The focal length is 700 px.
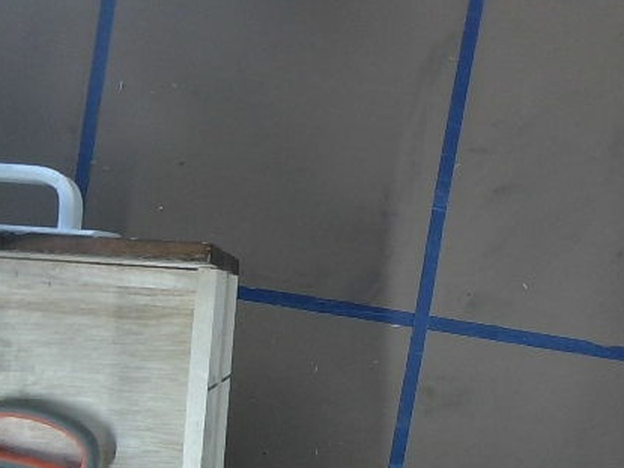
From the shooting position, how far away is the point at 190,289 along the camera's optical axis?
345mm

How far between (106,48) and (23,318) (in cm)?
20.1

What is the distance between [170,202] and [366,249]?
0.450 feet

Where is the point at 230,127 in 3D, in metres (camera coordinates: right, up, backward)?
(-0.055, 0.072, -0.480)

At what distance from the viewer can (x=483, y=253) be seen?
1.538ft

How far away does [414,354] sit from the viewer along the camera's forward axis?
1.552ft

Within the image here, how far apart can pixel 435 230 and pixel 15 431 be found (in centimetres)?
28.1

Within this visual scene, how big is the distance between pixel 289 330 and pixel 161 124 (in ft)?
0.540

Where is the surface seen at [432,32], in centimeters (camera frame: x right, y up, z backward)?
(8.0, 13.4, -46.9)

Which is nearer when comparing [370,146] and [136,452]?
[136,452]

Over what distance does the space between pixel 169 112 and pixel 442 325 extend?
0.236 meters

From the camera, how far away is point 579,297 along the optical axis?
46.4cm

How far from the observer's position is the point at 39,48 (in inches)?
19.26

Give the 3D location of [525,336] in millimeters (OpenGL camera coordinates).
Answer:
(146, -70, -467)

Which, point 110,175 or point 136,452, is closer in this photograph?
point 136,452

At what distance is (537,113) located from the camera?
465 mm

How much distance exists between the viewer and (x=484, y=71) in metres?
0.467

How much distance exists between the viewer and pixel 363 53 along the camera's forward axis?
0.473 meters

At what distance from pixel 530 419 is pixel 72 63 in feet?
1.294

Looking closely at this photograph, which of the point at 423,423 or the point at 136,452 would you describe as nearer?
the point at 136,452

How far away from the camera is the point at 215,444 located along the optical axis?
0.347 meters
